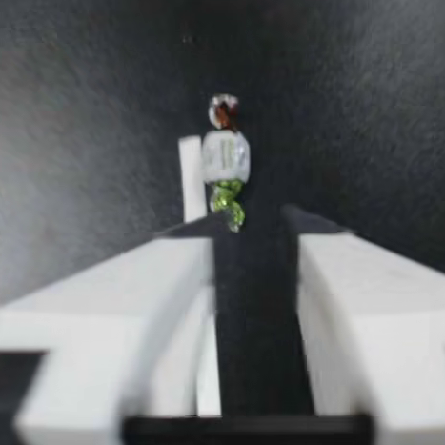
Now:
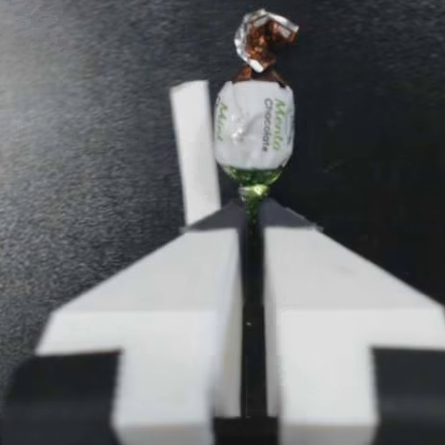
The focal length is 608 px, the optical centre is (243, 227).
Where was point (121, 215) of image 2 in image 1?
[143, 212]
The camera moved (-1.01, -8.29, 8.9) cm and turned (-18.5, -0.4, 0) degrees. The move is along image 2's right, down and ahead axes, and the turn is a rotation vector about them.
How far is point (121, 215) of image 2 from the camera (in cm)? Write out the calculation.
Match in image 1: (143, 212)
Lens distortion: small
With the camera's turn undone = (143, 212) rotated by (18.5, 0.4, 0) degrees = (141, 7)
Disparity in y = 7 - 215 = -208 px
Pixels from centre = 7 - 227 = -220 px
Depth = (focal length * move down - pixels from centre * move ahead) / disparity = (608 * (-8.29) - (-220) * 8.9) / (-208) = (-5040.32 - (-1958)) / (-208) = -3082.32 / (-208) = 14.8 cm
